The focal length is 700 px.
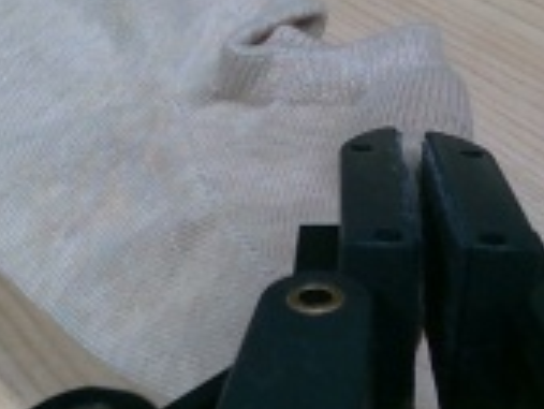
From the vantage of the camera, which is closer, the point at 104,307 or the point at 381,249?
the point at 381,249

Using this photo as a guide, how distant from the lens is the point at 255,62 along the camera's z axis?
126mm

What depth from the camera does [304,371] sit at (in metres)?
0.062

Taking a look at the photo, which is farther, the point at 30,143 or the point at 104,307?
the point at 30,143

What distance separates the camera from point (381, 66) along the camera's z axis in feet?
0.389

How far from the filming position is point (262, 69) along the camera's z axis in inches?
4.98

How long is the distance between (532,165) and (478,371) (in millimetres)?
107

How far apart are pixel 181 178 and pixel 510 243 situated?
0.060m

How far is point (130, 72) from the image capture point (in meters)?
0.138

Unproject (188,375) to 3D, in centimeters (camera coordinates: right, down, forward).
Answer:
(-1.1, 2.4, 10.0)

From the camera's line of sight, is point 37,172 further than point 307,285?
Yes

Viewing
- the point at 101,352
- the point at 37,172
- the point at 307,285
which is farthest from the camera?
the point at 37,172

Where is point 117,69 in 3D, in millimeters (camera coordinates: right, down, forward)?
(-30, -26, 139)

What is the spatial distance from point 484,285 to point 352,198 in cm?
1.9

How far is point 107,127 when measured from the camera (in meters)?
0.129

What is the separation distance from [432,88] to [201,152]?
4.1cm

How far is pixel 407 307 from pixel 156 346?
0.135 feet

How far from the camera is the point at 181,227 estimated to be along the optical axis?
11.1 centimetres

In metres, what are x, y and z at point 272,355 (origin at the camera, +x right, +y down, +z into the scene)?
(0.000, 0.013, 0.064)

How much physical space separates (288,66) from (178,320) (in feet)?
0.163

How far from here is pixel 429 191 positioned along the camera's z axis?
3.57 inches

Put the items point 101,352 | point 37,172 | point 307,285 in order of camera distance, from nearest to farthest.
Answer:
point 307,285
point 101,352
point 37,172

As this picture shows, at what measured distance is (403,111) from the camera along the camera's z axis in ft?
0.372
